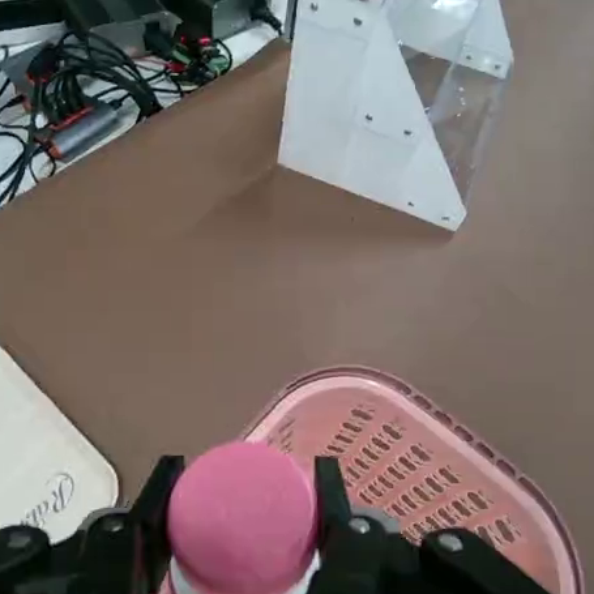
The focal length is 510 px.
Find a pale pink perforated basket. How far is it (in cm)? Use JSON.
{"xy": [413, 465], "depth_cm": 34.0}
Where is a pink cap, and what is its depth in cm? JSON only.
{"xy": [242, 511], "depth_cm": 12.6}
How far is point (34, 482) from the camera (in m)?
0.428
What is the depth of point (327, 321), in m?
0.536
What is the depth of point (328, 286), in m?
0.558
